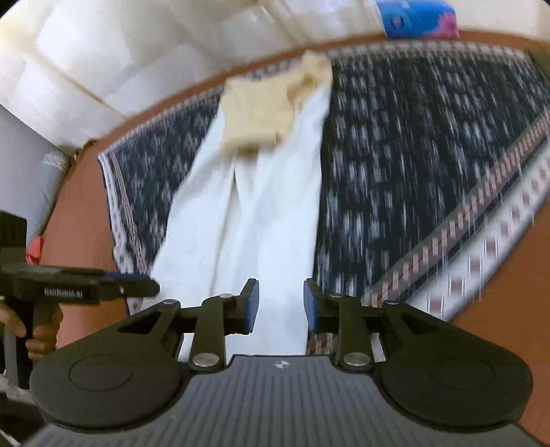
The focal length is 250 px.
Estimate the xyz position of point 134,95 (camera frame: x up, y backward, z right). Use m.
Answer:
(0.374, -0.581, -0.412)

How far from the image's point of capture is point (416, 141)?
201 mm

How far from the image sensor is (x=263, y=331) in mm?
175

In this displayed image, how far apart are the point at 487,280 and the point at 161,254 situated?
29.8cm

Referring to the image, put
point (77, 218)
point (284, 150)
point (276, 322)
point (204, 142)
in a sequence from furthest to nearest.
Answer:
point (77, 218)
point (204, 142)
point (284, 150)
point (276, 322)

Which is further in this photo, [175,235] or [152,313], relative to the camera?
[175,235]

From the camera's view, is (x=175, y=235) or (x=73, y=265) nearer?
(x=175, y=235)

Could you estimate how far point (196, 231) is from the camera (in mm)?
245

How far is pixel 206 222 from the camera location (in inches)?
9.67

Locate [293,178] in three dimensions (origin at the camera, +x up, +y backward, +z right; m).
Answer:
(0.042, -0.227, 0.015)

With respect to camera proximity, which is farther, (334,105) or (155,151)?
(155,151)

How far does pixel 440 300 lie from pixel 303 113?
0.226m

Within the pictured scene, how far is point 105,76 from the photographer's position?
50.3cm

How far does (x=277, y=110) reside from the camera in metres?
0.279

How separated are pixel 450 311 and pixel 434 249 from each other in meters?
0.046

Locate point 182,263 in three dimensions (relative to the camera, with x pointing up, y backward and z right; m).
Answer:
(-0.037, -0.235, -0.092)

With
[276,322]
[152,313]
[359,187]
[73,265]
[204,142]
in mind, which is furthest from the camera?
[73,265]

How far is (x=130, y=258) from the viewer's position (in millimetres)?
302

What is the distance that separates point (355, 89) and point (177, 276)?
288 mm

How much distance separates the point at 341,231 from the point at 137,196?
1.076 feet

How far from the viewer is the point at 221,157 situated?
27.8cm

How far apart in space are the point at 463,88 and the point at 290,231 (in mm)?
258

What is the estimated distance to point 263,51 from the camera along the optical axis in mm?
447
